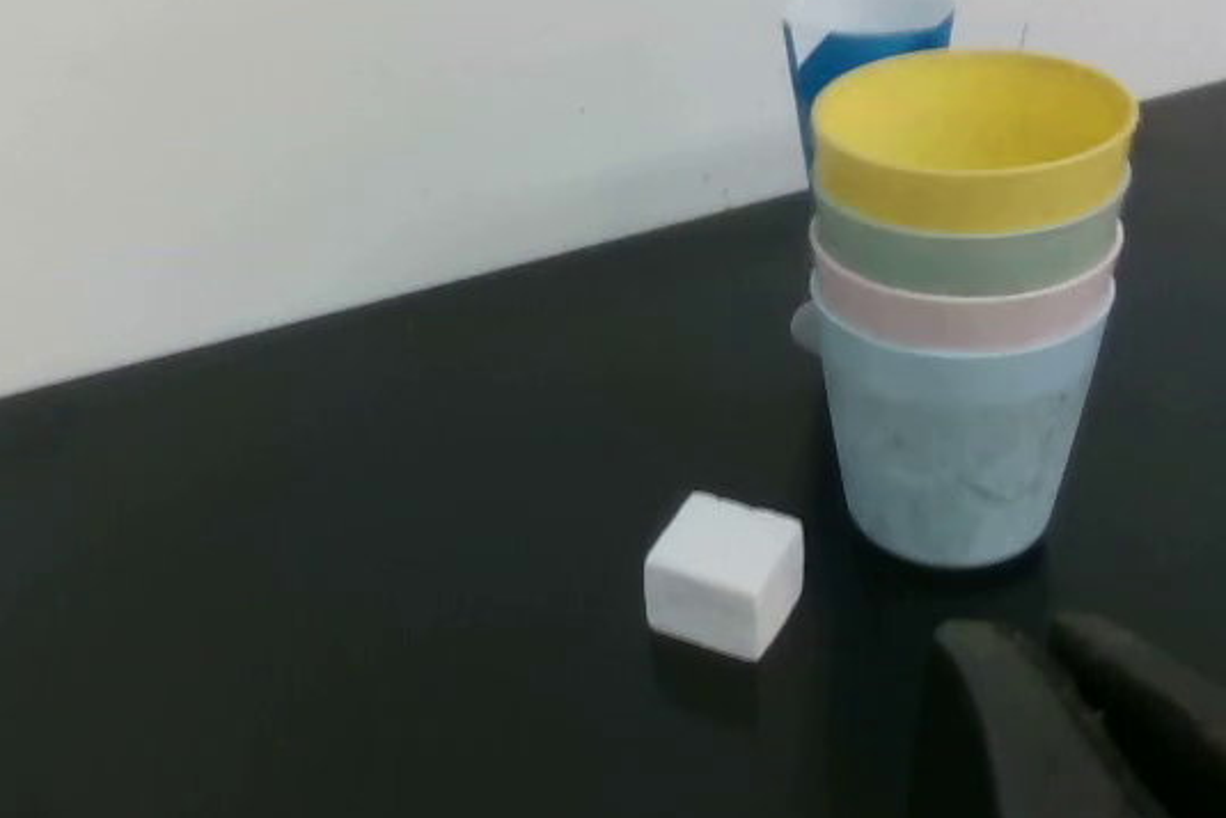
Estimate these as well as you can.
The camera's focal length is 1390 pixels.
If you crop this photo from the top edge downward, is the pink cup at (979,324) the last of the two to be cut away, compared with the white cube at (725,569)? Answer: no
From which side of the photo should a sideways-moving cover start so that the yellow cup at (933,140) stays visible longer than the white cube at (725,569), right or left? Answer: left
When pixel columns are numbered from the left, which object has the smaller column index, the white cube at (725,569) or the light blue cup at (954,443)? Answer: the white cube
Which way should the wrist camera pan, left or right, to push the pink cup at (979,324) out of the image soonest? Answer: left
